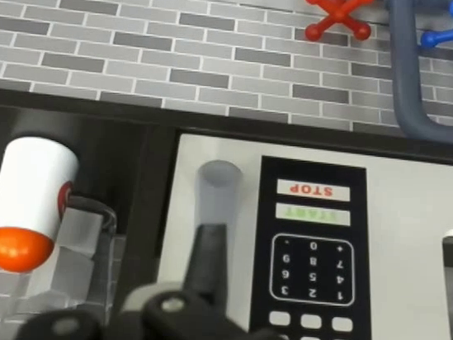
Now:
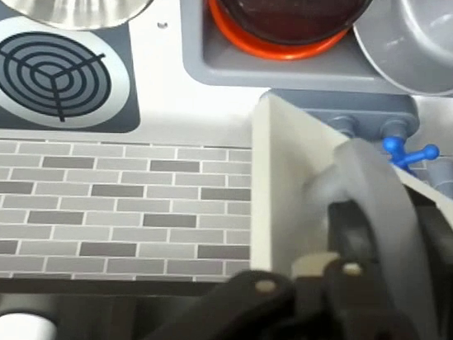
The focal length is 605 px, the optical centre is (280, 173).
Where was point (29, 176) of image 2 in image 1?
[44, 16]
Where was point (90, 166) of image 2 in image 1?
[113, 12]
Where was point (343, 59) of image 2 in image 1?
out of view
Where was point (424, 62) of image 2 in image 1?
out of view
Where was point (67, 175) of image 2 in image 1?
[87, 19]
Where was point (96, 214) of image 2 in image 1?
[119, 63]
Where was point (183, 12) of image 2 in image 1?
out of view
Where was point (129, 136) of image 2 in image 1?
out of view
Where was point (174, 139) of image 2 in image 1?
out of view
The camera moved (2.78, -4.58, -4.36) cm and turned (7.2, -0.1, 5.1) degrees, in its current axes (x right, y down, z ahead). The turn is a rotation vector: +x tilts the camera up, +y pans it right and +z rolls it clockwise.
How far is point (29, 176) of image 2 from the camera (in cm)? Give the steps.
Match in image 1: (44, 16)
Lens distortion: small
Without the rotation = (44, 16) rotated by (-7.2, 0.1, -5.1) degrees = (41, 116)
Disparity in y = 116 − 176 = -60 px
Pixels from centre = 116 − 173 = -57 px
Depth = (focal length × move down − pixels from centre × move ahead) ÷ disparity = (605 × (-4.58) − (-57) × (-4.36)) ÷ (-60) = (-2770.9 − 248.52) ÷ (-60) = -3019.42 ÷ (-60) = 50.3 cm
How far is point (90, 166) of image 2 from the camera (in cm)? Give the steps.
Match in image 1: (113, 12)
Lens distortion: small
Without the rotation = (113, 12) rotated by (-7.2, 0.1, -5.1) degrees = (108, 106)
Disparity in y = 106 − 166 = -60 px
Pixels from centre = 106 − 173 = -67 px
Depth = (focal length × move down − pixels from centre × move ahead) ÷ disparity = (605 × (-4.58) − (-67) × (-4.36)) ÷ (-60) = (-2770.9 − 292.12) ÷ (-60) = -3063.02 ÷ (-60) = 51.1 cm
